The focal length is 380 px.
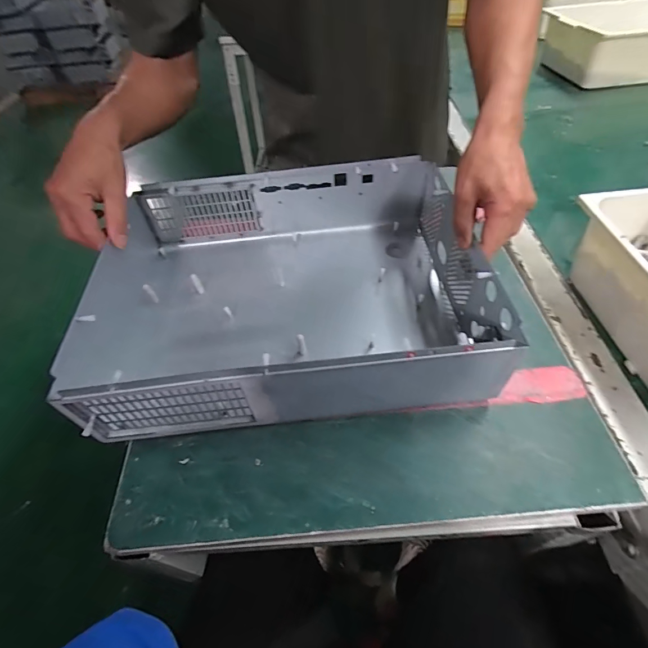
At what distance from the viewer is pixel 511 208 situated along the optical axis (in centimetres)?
37.7

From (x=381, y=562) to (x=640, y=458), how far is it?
2.020 feet

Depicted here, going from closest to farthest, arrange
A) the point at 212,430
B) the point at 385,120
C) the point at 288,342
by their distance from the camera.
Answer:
the point at 212,430, the point at 288,342, the point at 385,120

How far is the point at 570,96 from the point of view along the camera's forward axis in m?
0.88

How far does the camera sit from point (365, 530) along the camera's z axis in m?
0.35

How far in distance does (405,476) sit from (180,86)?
0.59 m

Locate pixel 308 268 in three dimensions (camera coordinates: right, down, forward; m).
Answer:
(-0.022, -0.080, 0.546)

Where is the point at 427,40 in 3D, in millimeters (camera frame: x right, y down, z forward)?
(148, -404, 536)

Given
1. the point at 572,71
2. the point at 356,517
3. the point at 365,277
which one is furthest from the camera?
the point at 572,71

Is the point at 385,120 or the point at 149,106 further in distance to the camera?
the point at 385,120

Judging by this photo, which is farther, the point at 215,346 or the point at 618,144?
the point at 618,144

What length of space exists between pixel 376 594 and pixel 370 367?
27.32 inches

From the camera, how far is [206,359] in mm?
482

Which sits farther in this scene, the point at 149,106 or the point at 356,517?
the point at 149,106

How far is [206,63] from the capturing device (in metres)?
1.84

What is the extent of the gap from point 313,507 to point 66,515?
136.6cm

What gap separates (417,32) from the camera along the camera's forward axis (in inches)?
20.33

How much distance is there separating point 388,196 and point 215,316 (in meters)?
0.30

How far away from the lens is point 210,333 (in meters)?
0.49

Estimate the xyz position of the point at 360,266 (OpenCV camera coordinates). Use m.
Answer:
(0.052, -0.083, 0.541)

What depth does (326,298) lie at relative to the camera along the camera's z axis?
1.671 ft

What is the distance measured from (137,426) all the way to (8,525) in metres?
1.20

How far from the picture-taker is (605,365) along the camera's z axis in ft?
1.44
